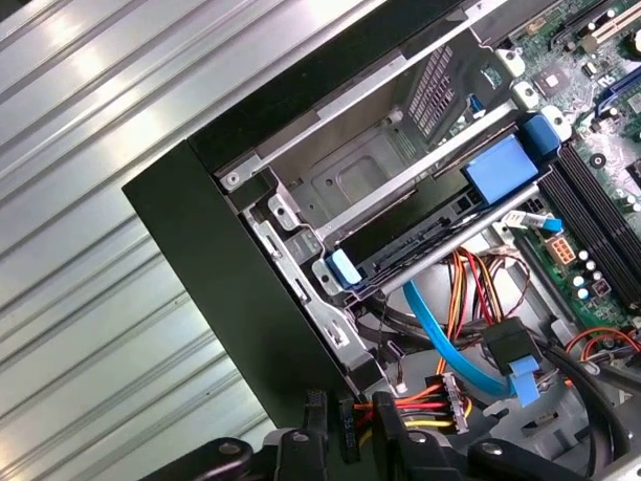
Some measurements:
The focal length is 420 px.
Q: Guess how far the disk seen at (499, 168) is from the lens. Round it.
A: Approximately 18 cm.
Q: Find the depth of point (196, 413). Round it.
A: Approximately 35 cm.
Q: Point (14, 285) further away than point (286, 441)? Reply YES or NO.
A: YES.
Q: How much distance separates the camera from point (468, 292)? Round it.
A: Approximately 31 cm.
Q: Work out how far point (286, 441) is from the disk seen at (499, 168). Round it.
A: Approximately 15 cm.
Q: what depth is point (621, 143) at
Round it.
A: Approximately 32 cm.
